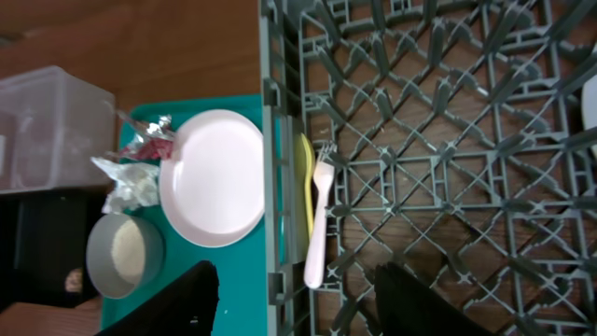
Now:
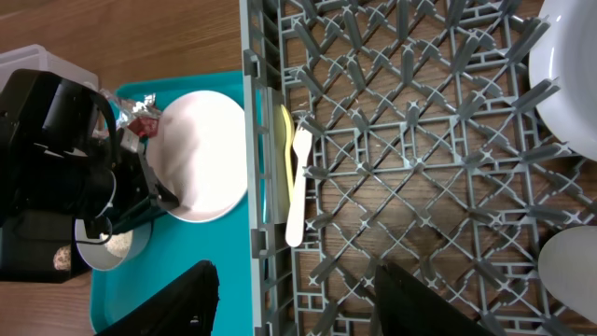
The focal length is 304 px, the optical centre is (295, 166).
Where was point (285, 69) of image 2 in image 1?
[306, 94]
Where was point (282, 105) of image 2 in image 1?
[302, 134]
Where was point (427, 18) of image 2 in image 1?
[461, 43]
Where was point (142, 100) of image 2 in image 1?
[156, 121]
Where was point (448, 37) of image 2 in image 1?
[485, 64]
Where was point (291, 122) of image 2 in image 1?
[312, 152]
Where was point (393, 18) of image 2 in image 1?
[424, 43]
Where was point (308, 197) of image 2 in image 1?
[328, 234]
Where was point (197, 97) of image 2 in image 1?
[212, 116]
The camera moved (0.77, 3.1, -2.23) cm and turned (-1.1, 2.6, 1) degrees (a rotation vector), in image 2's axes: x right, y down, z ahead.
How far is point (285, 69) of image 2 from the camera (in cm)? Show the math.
In image 1: (306, 94)
Lens distortion: small
Corrected for the turn = (306, 94) rotated by (1.1, -2.6, -1) degrees = (291, 88)
Shift in y = 88 − 69 = 19 px
Pixels from centre = 88 − 166 = -78 px
Depth = (focal length × move down − pixels from centre × move ahead) ÷ shift = (304 × 3.1 − (-78) × (-2.23)) ÷ 19 = (942.4 − 173.94) ÷ 19 = 768.46 ÷ 19 = 40.4 cm
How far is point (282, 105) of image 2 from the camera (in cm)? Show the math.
In image 1: (302, 134)
Lens distortion: small
Corrected for the turn = (302, 134) rotated by (1.1, -2.6, -1) degrees = (288, 128)
Shift in y = 128 − 105 = 23 px
Pixels from centre = 128 − 166 = -38 px
Depth = (focal length × move down − pixels from centre × move ahead) ÷ shift = (304 × 3.1 − (-38) × (-2.23)) ÷ 23 = (942.4 − 84.74) ÷ 23 = 857.66 ÷ 23 = 37.3 cm
